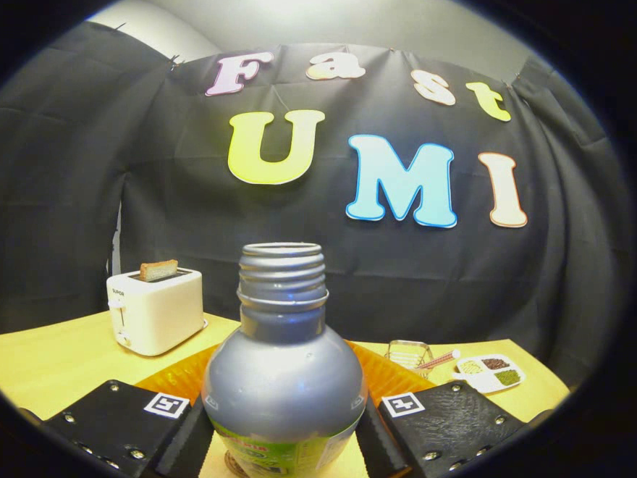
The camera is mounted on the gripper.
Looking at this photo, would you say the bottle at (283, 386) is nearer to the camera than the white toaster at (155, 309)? Yes
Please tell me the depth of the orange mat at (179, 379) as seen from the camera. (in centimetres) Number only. 7.6
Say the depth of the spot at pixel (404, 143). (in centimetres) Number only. 63.7
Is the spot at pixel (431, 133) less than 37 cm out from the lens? No
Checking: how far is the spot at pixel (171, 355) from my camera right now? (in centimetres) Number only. 32.3
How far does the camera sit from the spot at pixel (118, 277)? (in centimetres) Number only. 32.9
